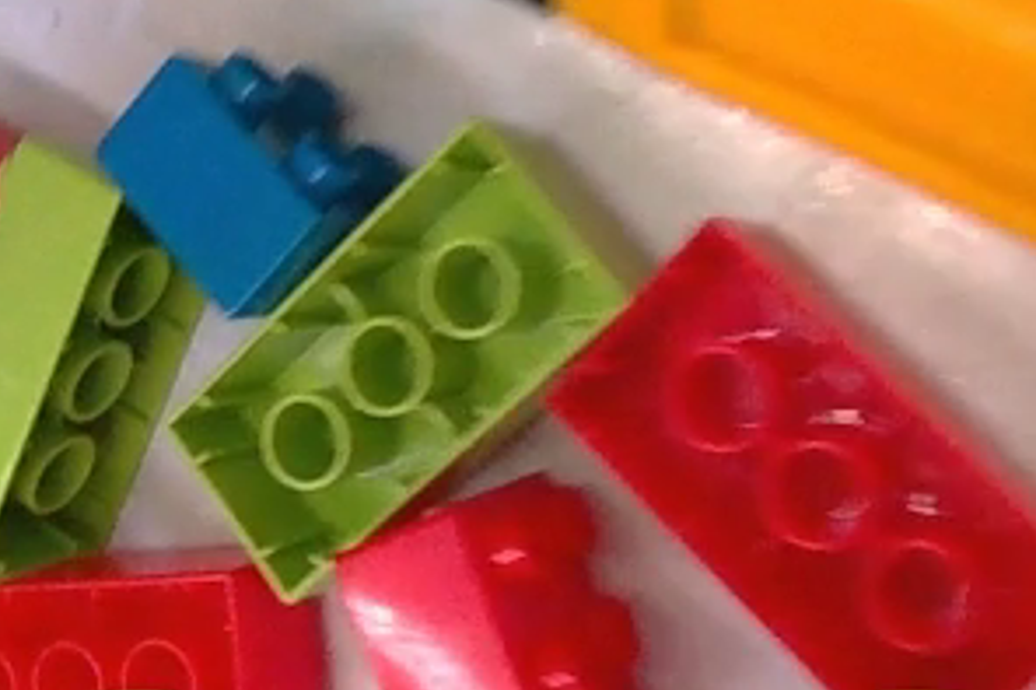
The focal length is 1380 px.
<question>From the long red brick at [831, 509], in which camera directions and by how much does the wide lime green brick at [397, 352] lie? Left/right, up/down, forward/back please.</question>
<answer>left by 0.053 m / up by 0.017 m / forward by 0.024 m</answer>
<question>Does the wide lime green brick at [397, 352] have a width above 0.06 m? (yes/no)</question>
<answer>no</answer>
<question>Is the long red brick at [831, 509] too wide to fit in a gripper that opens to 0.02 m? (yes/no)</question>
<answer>yes</answer>
